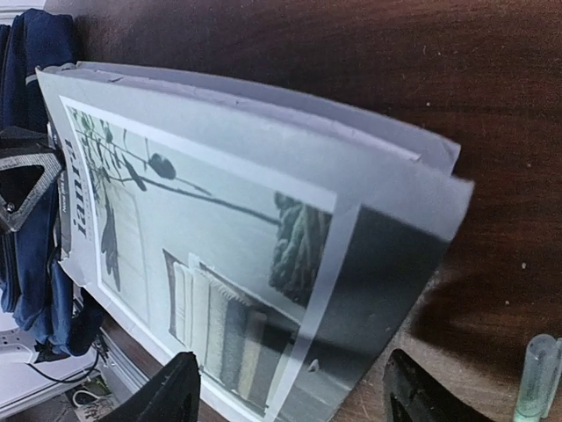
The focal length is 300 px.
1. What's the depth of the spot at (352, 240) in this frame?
Somewhere near 2.7 inches.
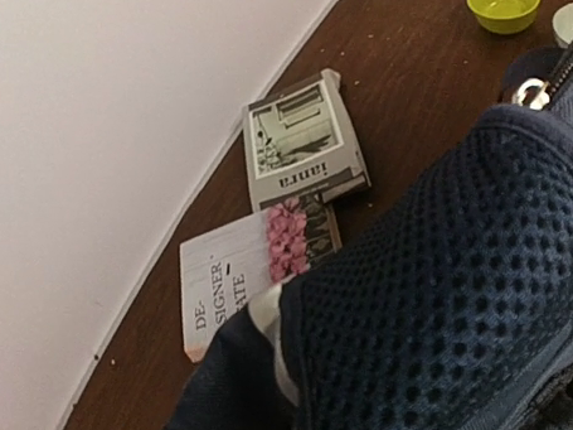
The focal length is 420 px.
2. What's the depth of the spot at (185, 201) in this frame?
Somewhere near 27.6 inches.
